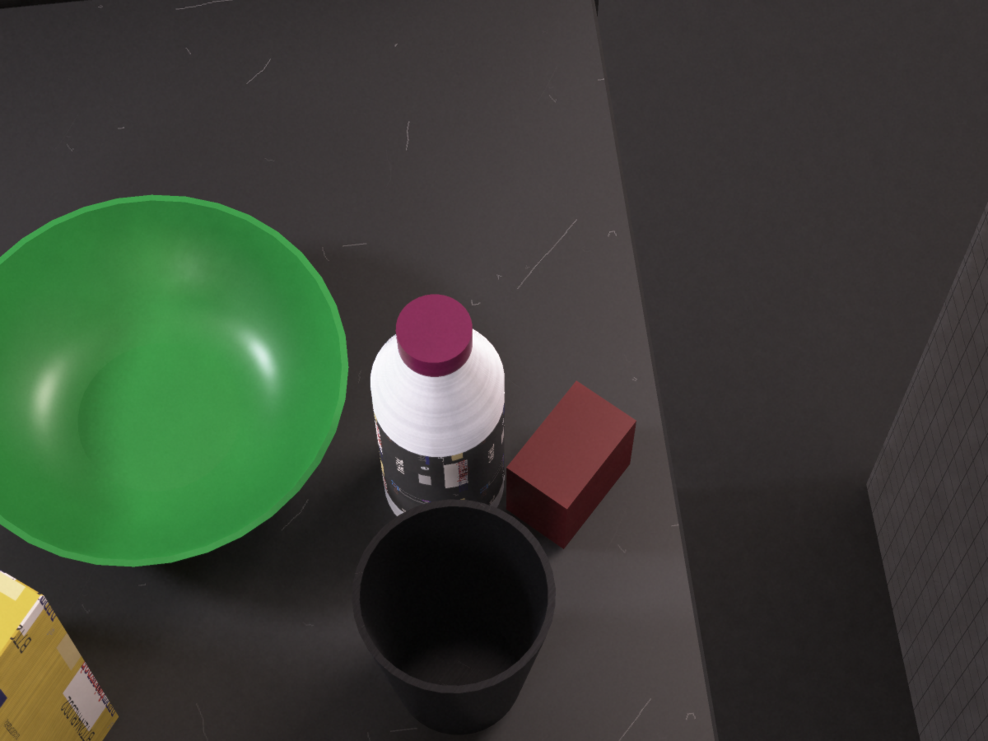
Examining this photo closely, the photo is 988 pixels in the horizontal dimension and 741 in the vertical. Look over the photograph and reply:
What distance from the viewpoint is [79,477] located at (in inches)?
36.90

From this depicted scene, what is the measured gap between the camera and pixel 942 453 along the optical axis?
1.585m

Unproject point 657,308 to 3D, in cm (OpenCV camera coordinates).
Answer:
(15.5, -5.9, 193.8)

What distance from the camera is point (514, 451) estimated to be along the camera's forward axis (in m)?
0.948

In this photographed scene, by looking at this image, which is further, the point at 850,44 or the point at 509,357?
the point at 850,44

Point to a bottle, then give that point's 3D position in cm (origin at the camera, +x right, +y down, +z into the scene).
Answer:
(439, 408), at (-2.2, 1.5, 81.9)

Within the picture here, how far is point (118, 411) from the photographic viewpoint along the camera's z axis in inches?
37.51

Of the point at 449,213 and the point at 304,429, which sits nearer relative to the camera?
the point at 304,429

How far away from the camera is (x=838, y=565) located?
1828 mm

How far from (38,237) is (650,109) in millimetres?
1170

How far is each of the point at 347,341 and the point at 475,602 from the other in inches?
5.97

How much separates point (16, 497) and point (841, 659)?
104.1 centimetres

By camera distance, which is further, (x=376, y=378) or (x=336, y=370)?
(x=336, y=370)

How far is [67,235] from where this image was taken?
94.8cm

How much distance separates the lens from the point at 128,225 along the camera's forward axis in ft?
3.132

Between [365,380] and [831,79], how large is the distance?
1193 mm

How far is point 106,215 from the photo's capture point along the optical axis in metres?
0.948

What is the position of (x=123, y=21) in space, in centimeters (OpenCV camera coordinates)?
(-19.1, -17.9, 105.1)

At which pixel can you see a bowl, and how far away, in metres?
(160, 379), 0.960 metres
